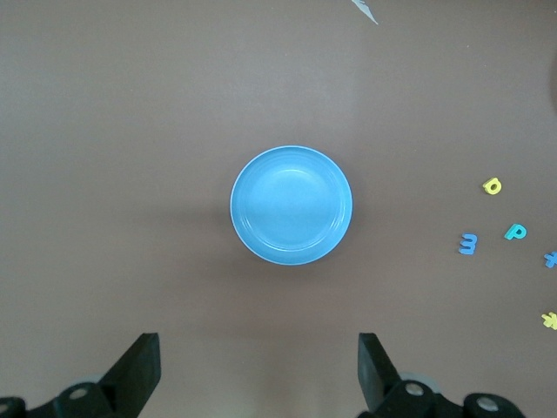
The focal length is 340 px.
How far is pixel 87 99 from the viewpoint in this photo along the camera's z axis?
1.725 feet

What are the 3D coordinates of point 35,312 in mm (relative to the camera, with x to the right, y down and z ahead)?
(-440, 178, 597)

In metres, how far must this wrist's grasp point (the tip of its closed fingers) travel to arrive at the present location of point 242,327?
0.47

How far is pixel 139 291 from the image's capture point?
593 mm

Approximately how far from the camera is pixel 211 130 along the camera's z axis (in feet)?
1.77

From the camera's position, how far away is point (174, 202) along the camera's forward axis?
562 mm

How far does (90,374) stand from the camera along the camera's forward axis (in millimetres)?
625

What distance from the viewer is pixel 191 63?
0.52 meters

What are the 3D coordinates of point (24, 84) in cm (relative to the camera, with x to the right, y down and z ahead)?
(-39.8, -19.9, 51.9)

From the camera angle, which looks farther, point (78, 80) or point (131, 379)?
point (78, 80)

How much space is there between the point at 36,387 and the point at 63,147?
45.6 cm

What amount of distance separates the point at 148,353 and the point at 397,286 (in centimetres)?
54.0

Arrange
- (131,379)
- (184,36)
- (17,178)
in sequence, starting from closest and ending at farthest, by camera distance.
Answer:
(131,379), (184,36), (17,178)

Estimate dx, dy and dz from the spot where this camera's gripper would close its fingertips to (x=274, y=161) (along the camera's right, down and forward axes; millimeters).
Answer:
(0, -144, 377)

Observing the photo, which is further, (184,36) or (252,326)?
(252,326)

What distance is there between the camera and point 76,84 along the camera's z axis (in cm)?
52.1

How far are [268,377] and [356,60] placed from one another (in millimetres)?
578

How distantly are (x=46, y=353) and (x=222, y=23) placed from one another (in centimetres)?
65.4

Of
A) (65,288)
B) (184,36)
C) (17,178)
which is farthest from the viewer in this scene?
(65,288)

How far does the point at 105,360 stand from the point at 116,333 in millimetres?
59

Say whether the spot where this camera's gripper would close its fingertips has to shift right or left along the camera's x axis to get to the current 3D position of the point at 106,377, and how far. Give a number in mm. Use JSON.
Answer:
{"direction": "left", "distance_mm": 50}

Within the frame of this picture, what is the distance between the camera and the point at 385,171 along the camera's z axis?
22.06 inches

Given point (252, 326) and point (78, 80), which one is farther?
point (252, 326)

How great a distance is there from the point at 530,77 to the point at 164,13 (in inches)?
22.88

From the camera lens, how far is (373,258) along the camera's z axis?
1.939 feet

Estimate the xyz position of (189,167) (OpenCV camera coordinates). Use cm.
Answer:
(-15.0, -7.4, 55.1)

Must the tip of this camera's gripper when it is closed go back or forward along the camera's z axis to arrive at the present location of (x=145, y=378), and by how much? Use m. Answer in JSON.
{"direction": "back", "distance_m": 0.029}
